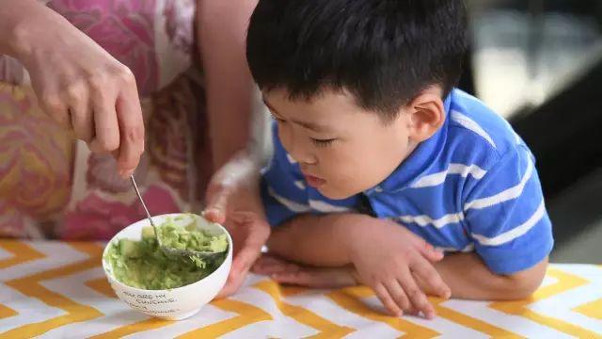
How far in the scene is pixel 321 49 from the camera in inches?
29.2

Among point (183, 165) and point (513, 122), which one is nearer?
point (183, 165)

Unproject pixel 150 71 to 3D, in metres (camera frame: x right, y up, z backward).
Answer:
(-0.21, 0.14, -1.02)

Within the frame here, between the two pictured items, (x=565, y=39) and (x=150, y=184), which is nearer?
(x=150, y=184)

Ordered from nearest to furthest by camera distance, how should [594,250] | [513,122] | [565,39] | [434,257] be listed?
[434,257] < [594,250] < [513,122] < [565,39]

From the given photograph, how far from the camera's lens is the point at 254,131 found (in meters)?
1.06

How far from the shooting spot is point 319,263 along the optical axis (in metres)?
1.01

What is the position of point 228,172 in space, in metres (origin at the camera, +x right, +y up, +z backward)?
(-0.10, 0.00, -1.01)

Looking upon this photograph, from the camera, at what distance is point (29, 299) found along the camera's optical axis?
0.92 metres

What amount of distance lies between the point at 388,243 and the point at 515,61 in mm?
1384

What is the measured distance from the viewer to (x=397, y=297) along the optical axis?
0.90m

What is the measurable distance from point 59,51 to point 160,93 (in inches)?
11.7

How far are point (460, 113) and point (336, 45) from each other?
23 centimetres

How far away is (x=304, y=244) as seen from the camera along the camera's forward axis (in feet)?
3.31

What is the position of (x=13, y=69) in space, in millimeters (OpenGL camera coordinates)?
(-398, 139, -1004)

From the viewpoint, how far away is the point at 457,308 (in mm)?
928

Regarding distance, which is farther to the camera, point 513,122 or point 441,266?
point 513,122

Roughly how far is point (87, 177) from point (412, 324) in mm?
499

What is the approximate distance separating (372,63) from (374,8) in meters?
0.06

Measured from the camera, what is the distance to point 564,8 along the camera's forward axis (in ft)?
6.98

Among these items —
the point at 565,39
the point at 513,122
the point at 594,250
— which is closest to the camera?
the point at 594,250

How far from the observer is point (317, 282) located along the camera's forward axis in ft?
3.19

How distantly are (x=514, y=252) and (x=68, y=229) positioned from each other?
0.62m
